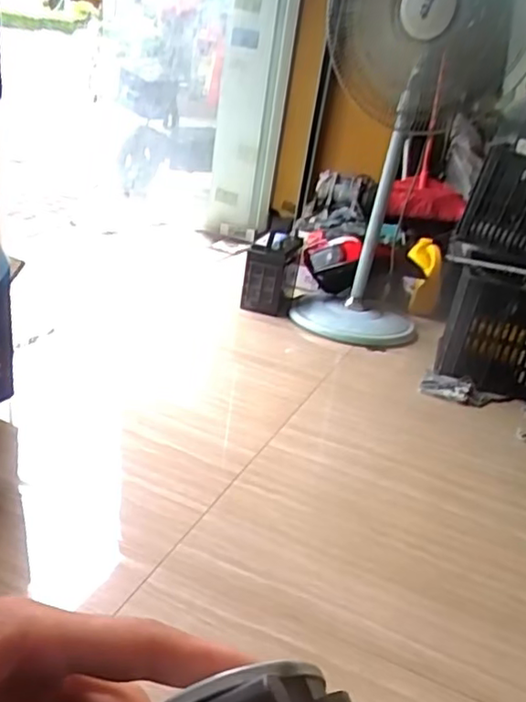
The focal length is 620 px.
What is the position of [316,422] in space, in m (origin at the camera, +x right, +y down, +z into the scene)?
(0.118, 0.165, 1.388)

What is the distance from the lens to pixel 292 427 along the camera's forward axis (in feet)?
4.395

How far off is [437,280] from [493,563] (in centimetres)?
127.4

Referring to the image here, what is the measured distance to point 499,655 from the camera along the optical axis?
820 millimetres

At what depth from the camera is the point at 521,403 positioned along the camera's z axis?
1556 mm

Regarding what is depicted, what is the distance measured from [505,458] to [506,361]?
346 millimetres

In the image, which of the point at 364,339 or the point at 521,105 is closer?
the point at 364,339

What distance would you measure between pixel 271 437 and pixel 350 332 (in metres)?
0.639

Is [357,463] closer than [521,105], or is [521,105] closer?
[357,463]

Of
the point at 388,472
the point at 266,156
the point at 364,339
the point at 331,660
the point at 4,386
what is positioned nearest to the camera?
the point at 331,660

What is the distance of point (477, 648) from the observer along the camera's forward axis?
823mm

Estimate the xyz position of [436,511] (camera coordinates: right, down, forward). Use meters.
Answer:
(0.313, 0.295, 1.114)

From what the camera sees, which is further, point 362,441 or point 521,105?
point 521,105

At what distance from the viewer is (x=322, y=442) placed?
4.293 feet

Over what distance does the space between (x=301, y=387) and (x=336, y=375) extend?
128 millimetres

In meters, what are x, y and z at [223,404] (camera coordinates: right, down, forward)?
(-0.090, 0.126, 1.391)

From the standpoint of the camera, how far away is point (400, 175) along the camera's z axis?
234.0 cm

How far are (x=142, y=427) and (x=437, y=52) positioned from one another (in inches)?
41.59

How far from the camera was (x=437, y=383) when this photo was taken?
158.4 centimetres

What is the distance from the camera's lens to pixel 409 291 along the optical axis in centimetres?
205.5

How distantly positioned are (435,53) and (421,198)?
32.05 inches

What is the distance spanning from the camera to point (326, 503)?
1094 millimetres

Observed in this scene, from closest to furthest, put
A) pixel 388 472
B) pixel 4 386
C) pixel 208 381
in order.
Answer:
pixel 4 386 → pixel 388 472 → pixel 208 381
